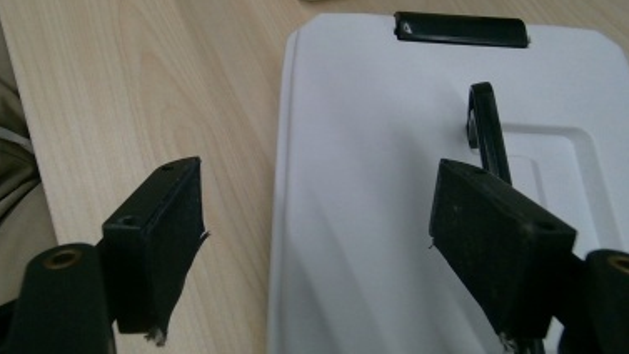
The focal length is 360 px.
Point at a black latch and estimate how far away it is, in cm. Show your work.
Location: (461, 29)
Endpoints: (395, 25), (527, 33)
Size in pixels = √((527 − 395)² + (33 − 25)²) = 132 px
Physical size ≈ 6.9 cm
Depth = focal length × physical size ÷ size in pixels = 360 × 6.9 ÷ 132 = 18.8 cm
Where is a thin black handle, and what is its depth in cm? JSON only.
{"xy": [489, 132], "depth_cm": 12.6}
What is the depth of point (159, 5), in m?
0.222
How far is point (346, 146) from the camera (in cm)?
16.4
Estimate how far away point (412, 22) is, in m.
0.187
